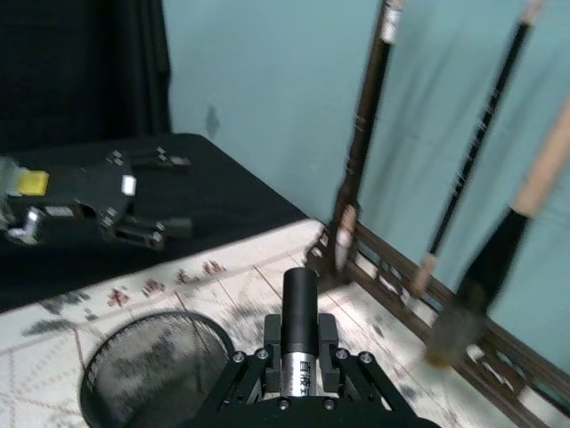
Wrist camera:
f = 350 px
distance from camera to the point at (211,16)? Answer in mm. 642mm.
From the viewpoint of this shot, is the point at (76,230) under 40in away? Yes.
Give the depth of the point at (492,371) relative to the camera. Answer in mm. 256mm.
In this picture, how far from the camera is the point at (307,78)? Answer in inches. 19.0in.
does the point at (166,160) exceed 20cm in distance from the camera Yes.
